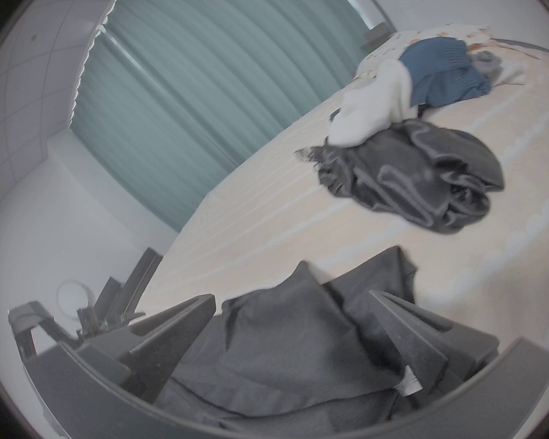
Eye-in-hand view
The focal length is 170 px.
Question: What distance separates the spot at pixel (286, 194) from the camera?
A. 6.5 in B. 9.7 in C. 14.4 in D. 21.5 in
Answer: C

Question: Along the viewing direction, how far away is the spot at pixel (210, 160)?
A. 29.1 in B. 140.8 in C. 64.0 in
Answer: C

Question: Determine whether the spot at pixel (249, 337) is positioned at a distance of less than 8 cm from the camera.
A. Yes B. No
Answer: B

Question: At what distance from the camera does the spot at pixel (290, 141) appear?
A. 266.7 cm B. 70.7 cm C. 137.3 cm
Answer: B

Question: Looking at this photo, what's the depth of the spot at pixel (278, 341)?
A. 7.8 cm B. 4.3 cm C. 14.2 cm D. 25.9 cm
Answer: C

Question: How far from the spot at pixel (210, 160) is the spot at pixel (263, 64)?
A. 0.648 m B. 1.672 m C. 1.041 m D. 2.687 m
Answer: C

